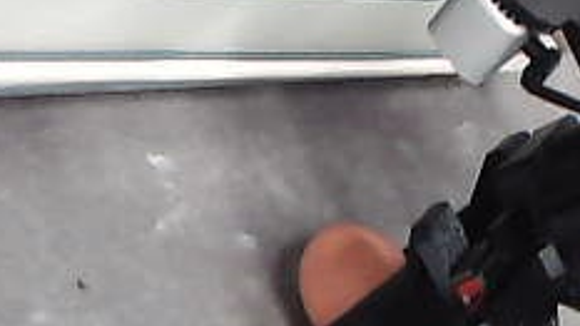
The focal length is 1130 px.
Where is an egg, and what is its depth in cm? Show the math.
Pixel: (337, 274)
Edges: (299, 297), (382, 234)
Apparent size = √((382 − 299)² + (297 − 234)²) = 104 px
Actual size ≈ 3.9 cm
Depth = focal length × actual size / apparent size = 1130 × 3.9 / 104 = 42.4 cm
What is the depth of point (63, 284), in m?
0.375
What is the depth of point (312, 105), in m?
0.490
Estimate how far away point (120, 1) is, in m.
0.367
